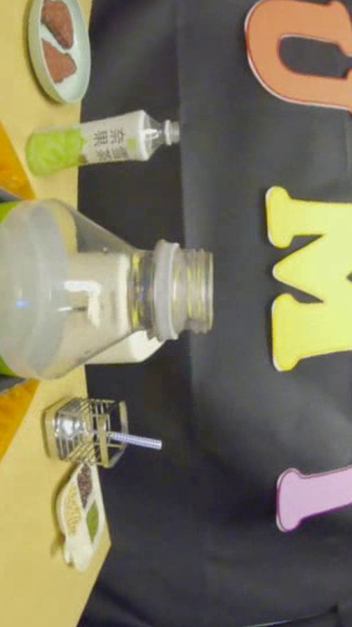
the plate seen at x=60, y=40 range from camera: 16.8 in.
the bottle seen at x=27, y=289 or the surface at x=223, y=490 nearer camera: The bottle seen at x=27, y=289.
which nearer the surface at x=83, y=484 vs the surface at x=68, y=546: The surface at x=68, y=546.
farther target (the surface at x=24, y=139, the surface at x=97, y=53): The surface at x=97, y=53.
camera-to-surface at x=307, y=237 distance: 24.5 in.
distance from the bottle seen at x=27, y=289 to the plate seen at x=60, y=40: 21.4 in.
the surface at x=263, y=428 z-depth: 26.2 in.
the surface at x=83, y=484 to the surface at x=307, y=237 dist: 24.0 in.
